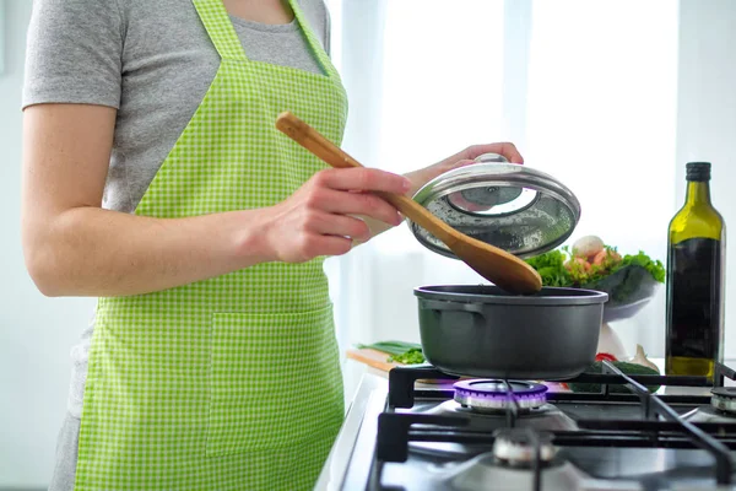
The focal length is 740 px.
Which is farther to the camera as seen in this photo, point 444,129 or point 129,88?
point 444,129

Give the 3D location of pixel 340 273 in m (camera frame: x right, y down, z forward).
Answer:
(-0.10, 0.10, 2.59)

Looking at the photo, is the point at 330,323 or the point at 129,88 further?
the point at 330,323

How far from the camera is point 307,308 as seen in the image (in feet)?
3.17

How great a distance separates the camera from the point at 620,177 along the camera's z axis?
2648mm

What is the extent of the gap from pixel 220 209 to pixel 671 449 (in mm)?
549

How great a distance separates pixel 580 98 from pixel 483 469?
91.0 inches

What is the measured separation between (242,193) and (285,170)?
0.07m

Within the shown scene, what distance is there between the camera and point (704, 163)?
39.8 inches

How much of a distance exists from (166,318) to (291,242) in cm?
24

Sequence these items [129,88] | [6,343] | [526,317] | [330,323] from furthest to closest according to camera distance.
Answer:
[6,343] > [330,323] > [129,88] > [526,317]

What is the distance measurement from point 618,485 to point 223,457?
50 cm

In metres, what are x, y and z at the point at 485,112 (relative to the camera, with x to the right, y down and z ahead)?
(0.42, -0.47, 2.65)

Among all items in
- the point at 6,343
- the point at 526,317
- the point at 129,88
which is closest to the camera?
the point at 526,317

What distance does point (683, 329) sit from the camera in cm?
102

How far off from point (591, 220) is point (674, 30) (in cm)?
74

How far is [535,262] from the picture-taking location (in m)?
1.30

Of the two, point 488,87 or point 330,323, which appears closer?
point 330,323

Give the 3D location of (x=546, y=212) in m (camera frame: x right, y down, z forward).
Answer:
(0.21, -0.04, 0.87)

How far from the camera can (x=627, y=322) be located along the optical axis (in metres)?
2.65

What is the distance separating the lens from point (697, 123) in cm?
264

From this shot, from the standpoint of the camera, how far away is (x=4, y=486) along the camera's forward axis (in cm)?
266

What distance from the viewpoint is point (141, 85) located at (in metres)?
0.86
